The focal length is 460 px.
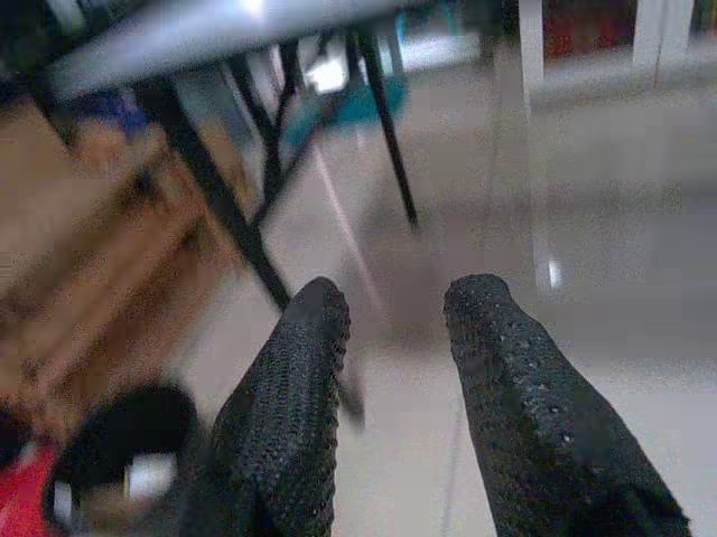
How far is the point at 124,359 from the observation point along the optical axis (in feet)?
3.431

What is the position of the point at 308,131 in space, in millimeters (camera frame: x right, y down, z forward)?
(-88, -233, 753)

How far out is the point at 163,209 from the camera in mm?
1098

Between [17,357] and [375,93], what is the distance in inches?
34.30

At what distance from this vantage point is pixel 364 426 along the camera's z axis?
86.9cm

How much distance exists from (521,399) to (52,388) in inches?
39.61

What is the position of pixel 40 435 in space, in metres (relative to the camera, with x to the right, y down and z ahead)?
(-0.706, 0.363, 0.993)

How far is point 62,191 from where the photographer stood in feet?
3.148

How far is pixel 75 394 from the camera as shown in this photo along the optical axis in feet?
3.007

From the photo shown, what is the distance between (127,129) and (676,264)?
1.319m

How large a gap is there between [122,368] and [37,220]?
36.8 centimetres

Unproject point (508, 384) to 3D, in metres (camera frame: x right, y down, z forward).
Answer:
(0.021, 0.016, 0.066)

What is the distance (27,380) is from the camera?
0.832m

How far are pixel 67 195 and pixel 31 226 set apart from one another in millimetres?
92

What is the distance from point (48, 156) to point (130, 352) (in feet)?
1.618

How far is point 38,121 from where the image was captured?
102.0cm

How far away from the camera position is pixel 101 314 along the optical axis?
884 millimetres

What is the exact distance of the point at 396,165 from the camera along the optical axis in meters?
1.120
